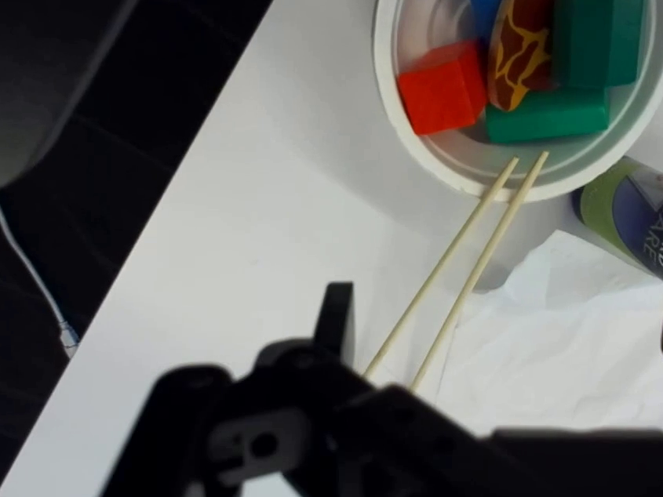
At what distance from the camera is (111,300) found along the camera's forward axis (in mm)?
353

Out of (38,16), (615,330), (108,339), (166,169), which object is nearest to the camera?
(38,16)

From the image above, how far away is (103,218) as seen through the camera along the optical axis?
1.131 metres

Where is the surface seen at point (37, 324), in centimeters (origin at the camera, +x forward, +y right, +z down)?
(121.2, -57.2, 15.0)

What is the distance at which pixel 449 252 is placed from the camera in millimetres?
306

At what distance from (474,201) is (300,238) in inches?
4.36

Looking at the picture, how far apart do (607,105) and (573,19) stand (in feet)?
0.202

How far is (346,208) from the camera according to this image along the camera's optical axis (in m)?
0.348

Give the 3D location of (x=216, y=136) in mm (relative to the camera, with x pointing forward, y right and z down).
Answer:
(322, -62, -61)

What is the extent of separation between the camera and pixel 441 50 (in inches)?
11.51

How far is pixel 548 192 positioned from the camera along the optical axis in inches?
11.53

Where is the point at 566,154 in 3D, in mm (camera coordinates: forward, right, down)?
(297, 126, -50)

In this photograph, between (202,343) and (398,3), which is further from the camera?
(202,343)

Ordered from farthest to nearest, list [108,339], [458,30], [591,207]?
[108,339] > [591,207] > [458,30]

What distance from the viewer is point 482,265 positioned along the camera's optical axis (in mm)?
312

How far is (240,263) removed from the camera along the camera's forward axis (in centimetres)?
35.5

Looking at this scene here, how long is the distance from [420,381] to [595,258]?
14.9 centimetres

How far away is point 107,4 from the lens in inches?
6.43

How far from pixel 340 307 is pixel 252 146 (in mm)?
204

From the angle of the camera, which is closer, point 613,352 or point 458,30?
point 458,30

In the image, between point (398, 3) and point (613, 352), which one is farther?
point (613, 352)

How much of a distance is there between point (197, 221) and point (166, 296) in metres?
0.052

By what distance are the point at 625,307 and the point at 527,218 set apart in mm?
111
